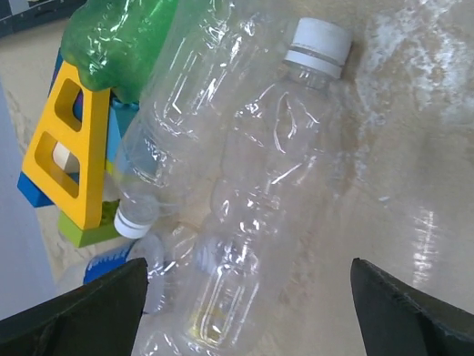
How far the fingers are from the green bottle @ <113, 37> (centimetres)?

Estimated at 16.7 cm.

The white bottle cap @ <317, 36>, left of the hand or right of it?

That's right.

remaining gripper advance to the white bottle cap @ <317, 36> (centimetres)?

The white bottle cap @ <317, 36> is 9.6 cm ahead.

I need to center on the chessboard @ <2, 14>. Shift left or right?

I'd say left.

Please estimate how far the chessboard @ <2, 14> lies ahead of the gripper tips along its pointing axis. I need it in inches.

Approx. 11.4 in.

